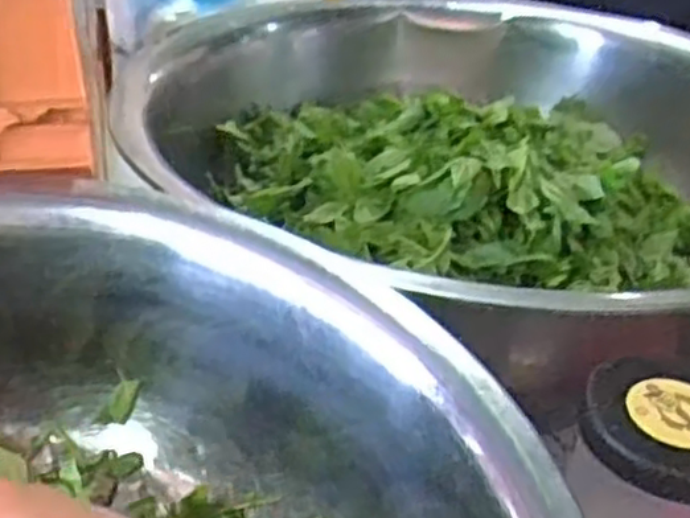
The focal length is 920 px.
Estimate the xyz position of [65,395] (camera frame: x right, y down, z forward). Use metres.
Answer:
(-0.188, 0.092, 0.603)

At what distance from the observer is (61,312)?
601 mm

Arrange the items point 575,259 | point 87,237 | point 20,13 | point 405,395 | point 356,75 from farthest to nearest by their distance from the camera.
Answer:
point 356,75 > point 575,259 > point 87,237 > point 20,13 > point 405,395

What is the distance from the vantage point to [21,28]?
1.738 feet

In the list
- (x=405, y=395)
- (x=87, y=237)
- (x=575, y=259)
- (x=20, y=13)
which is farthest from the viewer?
(x=575, y=259)

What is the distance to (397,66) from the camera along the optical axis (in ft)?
3.474

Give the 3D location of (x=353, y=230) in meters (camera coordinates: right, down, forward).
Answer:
(0.006, -0.020, 0.692)

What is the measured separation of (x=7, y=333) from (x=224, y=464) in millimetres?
180

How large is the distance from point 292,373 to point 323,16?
474 millimetres

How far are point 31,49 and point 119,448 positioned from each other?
251 millimetres

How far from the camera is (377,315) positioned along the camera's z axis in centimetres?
50.8

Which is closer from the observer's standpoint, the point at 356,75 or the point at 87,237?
the point at 87,237

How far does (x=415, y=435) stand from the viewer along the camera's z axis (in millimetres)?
474

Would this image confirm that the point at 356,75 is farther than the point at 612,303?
Yes

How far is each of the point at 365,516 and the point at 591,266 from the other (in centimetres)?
26.4

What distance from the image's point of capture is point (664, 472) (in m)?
0.423

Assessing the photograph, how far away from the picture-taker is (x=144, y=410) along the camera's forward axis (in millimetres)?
594

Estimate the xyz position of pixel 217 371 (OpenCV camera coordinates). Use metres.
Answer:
(-0.080, 0.071, 0.569)

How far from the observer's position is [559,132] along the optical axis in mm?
1006

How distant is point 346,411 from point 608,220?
29.2 cm

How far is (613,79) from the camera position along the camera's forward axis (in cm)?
105.1

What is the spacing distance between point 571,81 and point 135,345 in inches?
22.14

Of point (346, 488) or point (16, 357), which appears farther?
point (16, 357)
